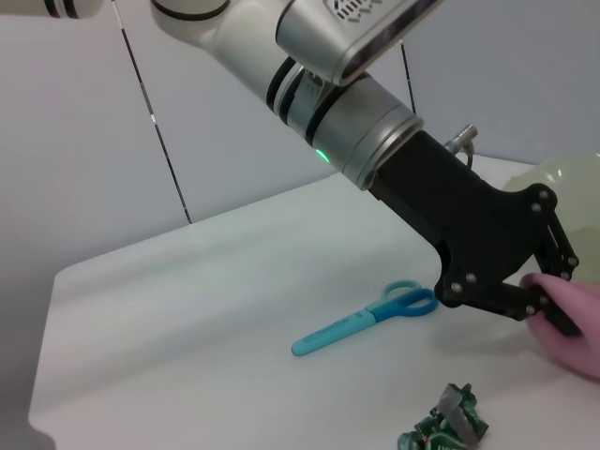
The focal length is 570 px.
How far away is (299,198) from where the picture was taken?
0.84 meters

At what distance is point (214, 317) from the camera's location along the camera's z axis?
530 millimetres

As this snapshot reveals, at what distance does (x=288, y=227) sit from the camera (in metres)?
0.72

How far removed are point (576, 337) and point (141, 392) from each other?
307mm

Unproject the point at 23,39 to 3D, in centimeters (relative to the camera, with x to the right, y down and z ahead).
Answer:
(-36.3, -24.0, 73.6)

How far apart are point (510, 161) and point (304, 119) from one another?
486 millimetres

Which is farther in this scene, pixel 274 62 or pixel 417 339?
pixel 417 339

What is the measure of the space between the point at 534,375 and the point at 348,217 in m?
0.38

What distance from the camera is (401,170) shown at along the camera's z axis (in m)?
0.32

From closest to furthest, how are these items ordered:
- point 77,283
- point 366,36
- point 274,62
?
point 366,36
point 274,62
point 77,283

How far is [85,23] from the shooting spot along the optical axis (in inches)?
29.65

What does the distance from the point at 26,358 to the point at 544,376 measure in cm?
75.4

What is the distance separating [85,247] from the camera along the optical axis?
32.60 inches

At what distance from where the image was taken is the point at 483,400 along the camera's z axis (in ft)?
1.09

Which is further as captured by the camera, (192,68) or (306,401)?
(192,68)

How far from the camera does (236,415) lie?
0.38 m

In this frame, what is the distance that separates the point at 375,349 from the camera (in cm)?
41.1

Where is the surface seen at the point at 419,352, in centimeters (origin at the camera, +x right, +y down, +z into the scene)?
(7.8, 8.7, 39.3)

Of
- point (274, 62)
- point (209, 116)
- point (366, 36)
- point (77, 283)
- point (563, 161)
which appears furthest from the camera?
point (209, 116)

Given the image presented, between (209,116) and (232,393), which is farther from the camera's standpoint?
(209,116)

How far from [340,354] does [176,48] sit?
1.814ft

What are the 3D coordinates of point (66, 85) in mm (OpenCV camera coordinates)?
(-321, -189, 767)

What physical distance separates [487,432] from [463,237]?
106 mm
